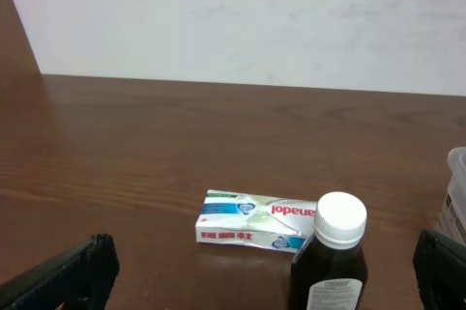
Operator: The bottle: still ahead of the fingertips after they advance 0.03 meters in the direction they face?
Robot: Yes
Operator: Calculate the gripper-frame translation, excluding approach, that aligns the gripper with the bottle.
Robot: 0.043 meters right / 0.084 meters down
